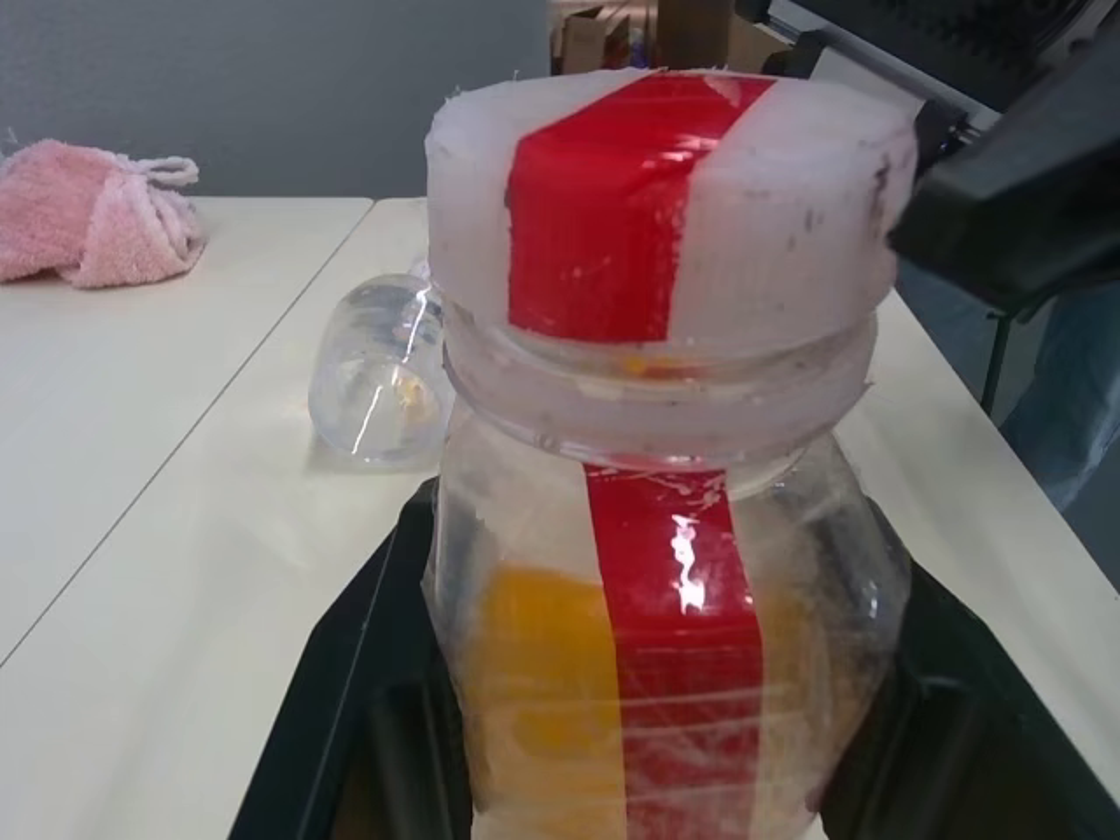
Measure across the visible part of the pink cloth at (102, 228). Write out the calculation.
Real size ≈ 9.2 cm
Edges: (102, 151), (102, 286)
Size in pixels = 286 − 151 = 135 px
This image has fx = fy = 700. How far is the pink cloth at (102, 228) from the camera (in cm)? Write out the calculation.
Distance = focal length × real size ÷ size in pixels = 700 × 9.2 ÷ 135 = 47.7 cm
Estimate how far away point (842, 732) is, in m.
0.063
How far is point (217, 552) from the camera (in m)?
0.269
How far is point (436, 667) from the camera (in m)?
0.061
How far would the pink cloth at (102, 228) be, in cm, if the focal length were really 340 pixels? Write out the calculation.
Distance = focal length × real size ÷ size in pixels = 340 × 9.2 ÷ 135 = 23.2 cm
